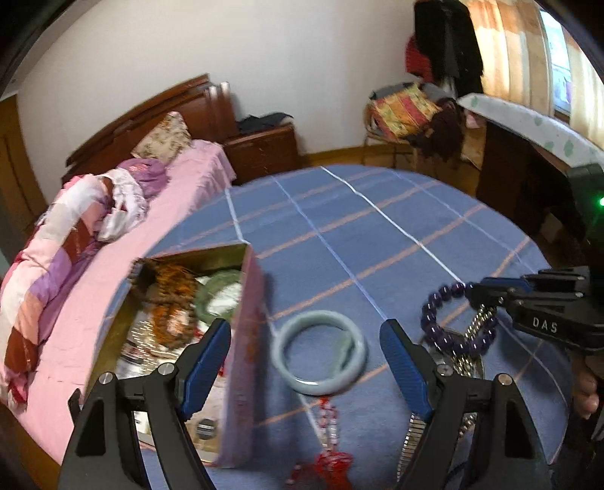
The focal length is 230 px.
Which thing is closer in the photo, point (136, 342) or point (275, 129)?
point (136, 342)

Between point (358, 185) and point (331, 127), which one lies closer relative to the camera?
point (358, 185)

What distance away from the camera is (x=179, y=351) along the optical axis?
0.619 feet

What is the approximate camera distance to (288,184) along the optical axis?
0.390 meters

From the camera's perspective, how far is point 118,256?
0.632 m

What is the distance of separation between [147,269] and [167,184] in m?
1.097

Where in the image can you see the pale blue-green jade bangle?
[319,352]

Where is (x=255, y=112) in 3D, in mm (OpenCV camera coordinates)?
(-415, -1275, 1678)

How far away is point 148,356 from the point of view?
18.3 centimetres

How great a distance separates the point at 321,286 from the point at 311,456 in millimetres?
158

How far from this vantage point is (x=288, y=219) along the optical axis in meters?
0.318

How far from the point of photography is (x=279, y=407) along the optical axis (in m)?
0.150

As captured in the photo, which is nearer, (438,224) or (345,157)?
(438,224)

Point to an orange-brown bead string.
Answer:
[170,302]

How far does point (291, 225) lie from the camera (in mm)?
310

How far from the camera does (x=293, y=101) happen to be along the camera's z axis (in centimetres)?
167.8

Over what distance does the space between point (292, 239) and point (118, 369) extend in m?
0.256

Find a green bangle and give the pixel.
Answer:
(217, 294)

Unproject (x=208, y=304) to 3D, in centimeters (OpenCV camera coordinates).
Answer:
(-10.2, 4.6, 23.0)

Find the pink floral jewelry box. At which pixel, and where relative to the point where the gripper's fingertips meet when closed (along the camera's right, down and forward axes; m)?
[245,339], offset (-0.044, 0.025, 0.036)

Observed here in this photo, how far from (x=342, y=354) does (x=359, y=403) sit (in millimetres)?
43
